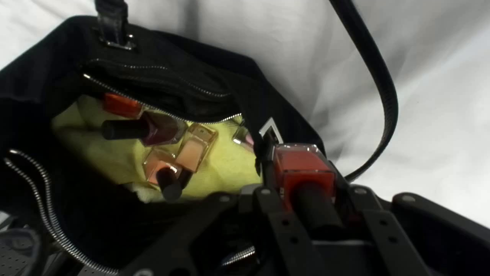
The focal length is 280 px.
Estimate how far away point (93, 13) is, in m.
0.27
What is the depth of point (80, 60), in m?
0.19
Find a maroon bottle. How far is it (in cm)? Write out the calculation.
Position in the image: (157, 128)
Edge pixels: (103, 122), (183, 134)
Size in the image = sqrt((183 - 103)^2 + (134 - 122)^2) = 81 px
Actual size: about 7.8 cm
Distance = focal length * actual size / size in the image = 280 * 7.8 / 81 = 27.0 cm
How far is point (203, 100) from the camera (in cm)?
25.3
